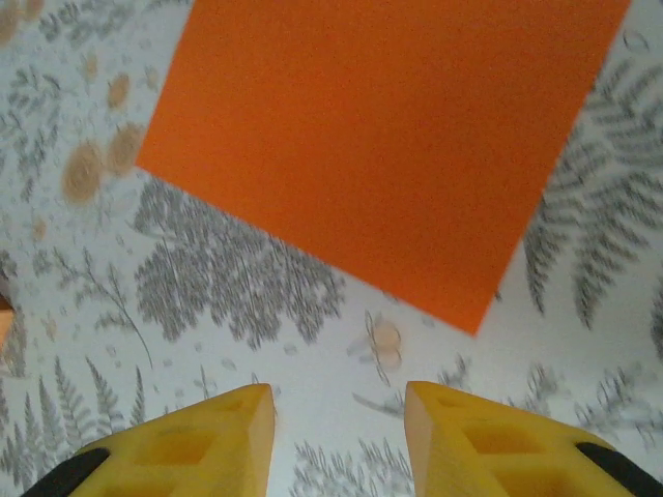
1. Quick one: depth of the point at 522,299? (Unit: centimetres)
12.5 cm
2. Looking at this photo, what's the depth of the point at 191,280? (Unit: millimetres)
192 mm
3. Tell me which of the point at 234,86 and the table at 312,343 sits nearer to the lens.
the table at 312,343
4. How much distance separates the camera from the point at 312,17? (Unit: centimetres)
17.5 cm
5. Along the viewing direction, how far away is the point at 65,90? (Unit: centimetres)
26.4 cm
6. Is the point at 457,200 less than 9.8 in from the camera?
yes
